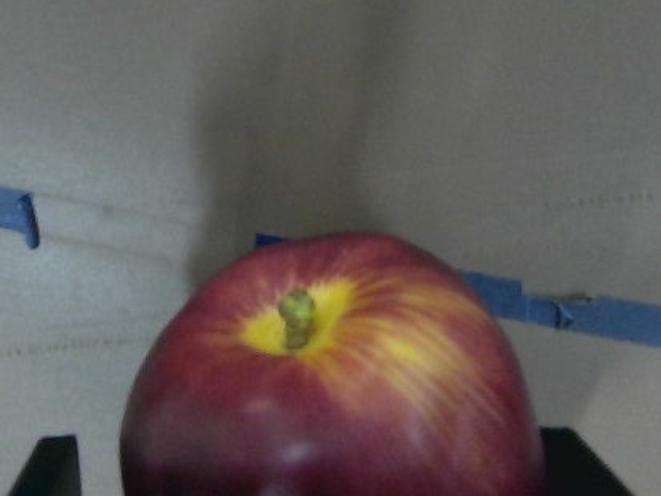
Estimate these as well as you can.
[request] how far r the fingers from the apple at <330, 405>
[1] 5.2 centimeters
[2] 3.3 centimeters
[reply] 1
